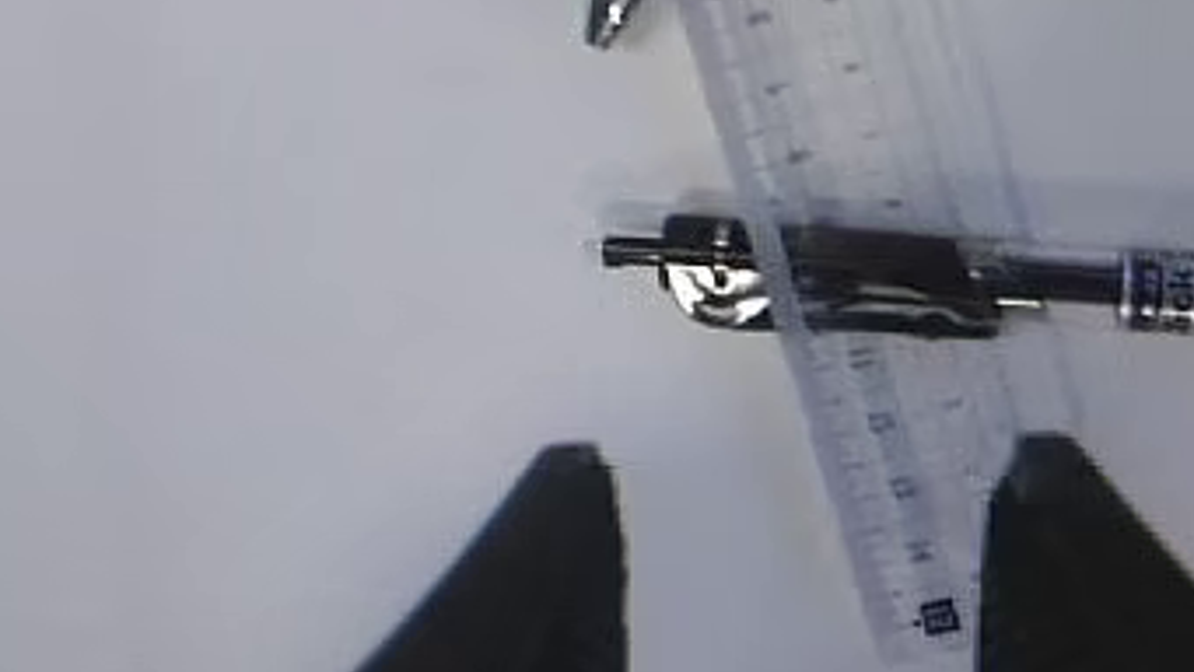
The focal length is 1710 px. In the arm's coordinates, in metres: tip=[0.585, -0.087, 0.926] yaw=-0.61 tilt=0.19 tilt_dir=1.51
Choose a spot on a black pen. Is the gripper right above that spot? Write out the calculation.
Black pen: at (859, 281)
Where the gripper would land: (865, 67)
Offset right in the picture ≈ 0.000 m
Offset up in the picture ≈ -0.028 m
Picture right, in the arm's axes = (cos(yaw), sin(yaw)) = (cos(-0.61), sin(-0.61)) = (0.820, -0.573)
Picture up, in the arm's axes = (-sin(yaw), cos(yaw)) = (0.573, 0.820)
Move = offset right × picture right + offset up × picture up = 0.000 × (0.820, -0.573) + (-0.028) × (0.573, 0.820) = (-0.016, -0.023) m
Goal = tip + move = (0.585, -0.087) + (-0.016, -0.023) = (0.569, -0.110) m
Distance to move = √((-0.016)² + (-0.023)²) = 0.028 m
Lined up (within 0.02 m)? 0.028 ≥ 0.02, so no
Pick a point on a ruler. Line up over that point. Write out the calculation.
Ruler: at (814, 1)
Where the gripper would land: (865, 67)
Offset right in the picture ≈ -0.007 m
Offset up in the picture ≈ 0.010 m
Picture right, in the arm's axes = (cos(yaw), sin(yaw)) = (cos(-0.61), sin(-0.61)) = (0.820, -0.573)
Picture up, in the arm's axes = (-sin(yaw), cos(yaw)) = (0.573, 0.820)
Move = offset right × picture right + offset up × picture up = -0.007 × (0.820, -0.573) + 0.010 × (0.573, 0.820) = (0.000, 0.012) m
Goal = tip + move = (0.585, -0.087) + (0.000, 0.012) = (0.585, -0.075) m
Distance to move = √(0.000² + 0.012²) = 0.012 m
Lined up already (within 0.02 m)? 0.012 < 0.02, so yes
